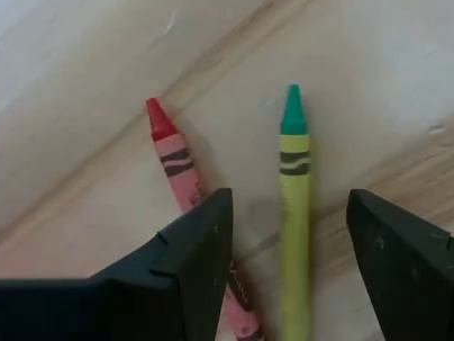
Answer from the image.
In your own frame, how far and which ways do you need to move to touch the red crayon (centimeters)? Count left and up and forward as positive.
+3.7, +1.6, +0.5
